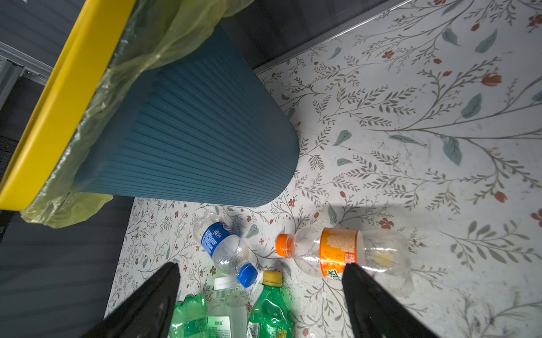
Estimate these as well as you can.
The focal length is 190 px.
Operator: Which lateral direction should the end effector move to get clear of the dark-blue bin seen at column 198, row 139?
[1] right [2] left
Robot: 1
Operator: With this view, which vertical direction should the gripper go to line up with the white cap seen at column 226, row 282?
[1] up [2] down
Robot: 2
Operator: To reach where the dark-blue bin seen at column 198, row 139 sits, must the green bottle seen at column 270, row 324 move closer to the camera or farther from the camera?
[1] closer [2] farther
Robot: 1
Operator: Which sideways direction should the gripper take to stay clear of the blue cap seen at column 247, row 275?
[1] left [2] right
Robot: 2
Operator: In the frame, is the white cap seen at column 226, row 282 left or right of the gripper jaws?
[1] left [2] right
Robot: 1
Operator: Seen from the camera, does the dark-blue bin seen at column 198, row 139 have to move closer or farther to get over to the blue cap seen at column 247, row 275?
[1] farther [2] closer
Robot: 1
Operator: Destination is the dark-blue bin seen at column 198, row 139. Moving the white cap seen at column 226, row 282 there: closer to the camera or farther from the camera?
[1] closer [2] farther
Robot: 1
Operator: To reach the green bottle in this image, which way should the dark-blue bin seen at column 198, row 139 go vertically?
[1] up [2] down
Robot: 2
